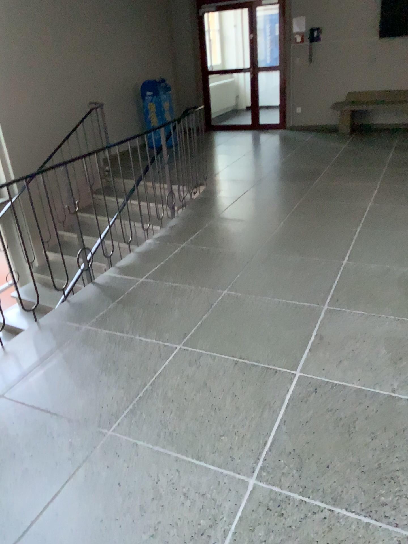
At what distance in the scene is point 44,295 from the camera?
302 cm

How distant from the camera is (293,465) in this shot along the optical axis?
5.83ft

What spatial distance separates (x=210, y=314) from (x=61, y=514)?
4.71 feet

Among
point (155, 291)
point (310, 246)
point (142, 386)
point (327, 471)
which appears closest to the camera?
point (327, 471)

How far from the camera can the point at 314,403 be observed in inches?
81.2

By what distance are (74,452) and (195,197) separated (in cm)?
338

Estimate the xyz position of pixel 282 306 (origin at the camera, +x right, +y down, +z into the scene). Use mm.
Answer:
(506, 254, 2861)

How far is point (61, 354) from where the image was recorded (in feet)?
8.48

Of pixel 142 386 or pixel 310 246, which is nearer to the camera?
pixel 142 386

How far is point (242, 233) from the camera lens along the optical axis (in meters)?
3.99

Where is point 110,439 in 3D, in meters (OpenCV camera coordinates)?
(-0.41, 0.76, 1.98)

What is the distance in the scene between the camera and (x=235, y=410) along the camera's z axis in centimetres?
208

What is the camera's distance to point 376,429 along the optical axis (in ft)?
6.24

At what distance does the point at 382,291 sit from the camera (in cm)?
291

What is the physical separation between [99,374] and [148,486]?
0.79 meters

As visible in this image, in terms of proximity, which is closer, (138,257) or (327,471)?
(327,471)

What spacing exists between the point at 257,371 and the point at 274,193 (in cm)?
291

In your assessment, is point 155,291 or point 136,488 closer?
point 136,488

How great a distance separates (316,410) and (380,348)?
594 mm

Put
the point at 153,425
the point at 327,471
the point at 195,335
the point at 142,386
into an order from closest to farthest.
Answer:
the point at 327,471 → the point at 153,425 → the point at 142,386 → the point at 195,335

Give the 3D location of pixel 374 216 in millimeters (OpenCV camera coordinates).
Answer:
(1551, -447, 4082)

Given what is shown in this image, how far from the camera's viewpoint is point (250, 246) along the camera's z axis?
3.73m

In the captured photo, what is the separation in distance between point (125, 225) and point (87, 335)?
1958 mm
